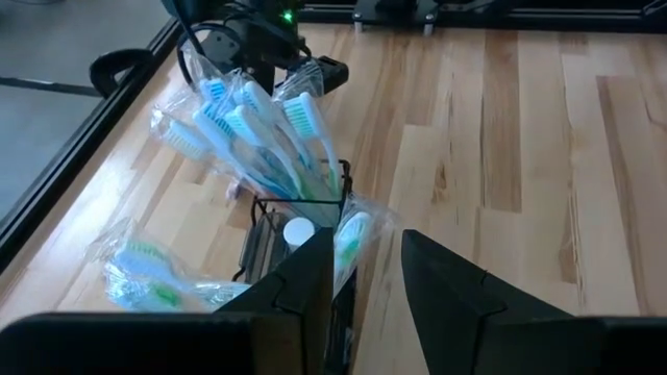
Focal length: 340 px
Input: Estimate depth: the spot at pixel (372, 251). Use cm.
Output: The spot at pixel (372, 251) sits about 33.7 cm away.
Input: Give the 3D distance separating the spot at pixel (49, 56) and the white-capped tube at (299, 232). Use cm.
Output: Roughly 305.9 cm.
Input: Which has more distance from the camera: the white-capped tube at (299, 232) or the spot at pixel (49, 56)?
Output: The spot at pixel (49, 56) is further away.
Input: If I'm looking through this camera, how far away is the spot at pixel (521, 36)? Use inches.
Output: I'd say 18.7 in.
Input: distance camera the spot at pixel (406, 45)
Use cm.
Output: Depth: 49.9 cm.
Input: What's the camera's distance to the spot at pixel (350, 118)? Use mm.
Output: 436 mm.
